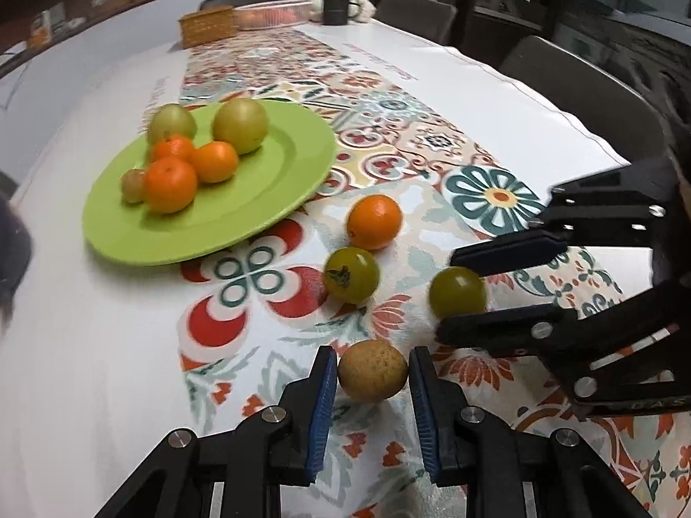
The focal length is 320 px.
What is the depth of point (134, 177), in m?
0.184
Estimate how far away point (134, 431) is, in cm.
11.2
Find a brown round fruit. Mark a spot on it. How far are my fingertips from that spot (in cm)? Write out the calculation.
Where the fingertips would meet: pixel (371, 357), depth: about 13.1 cm
Brown round fruit: pixel (373, 370), depth: about 11.5 cm
Ahead = object depth - fingertip depth = 11.5 - 13.1 = -1.6 cm
Right of the fingertips: about 0.0 cm
Down from the fingertips: about 0.1 cm
Distance = sqrt(ahead^2 + right^2 + down^2) = sqrt((-1.6)^2 + 0.0^2 + 0.1^2) = 1.6 cm
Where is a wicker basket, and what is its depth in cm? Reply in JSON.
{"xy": [206, 27], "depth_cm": 57.1}
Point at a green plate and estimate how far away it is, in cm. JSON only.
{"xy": [272, 193], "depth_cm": 20.2}
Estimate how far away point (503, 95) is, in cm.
42.5
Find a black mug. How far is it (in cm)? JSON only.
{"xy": [338, 9], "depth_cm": 67.4}
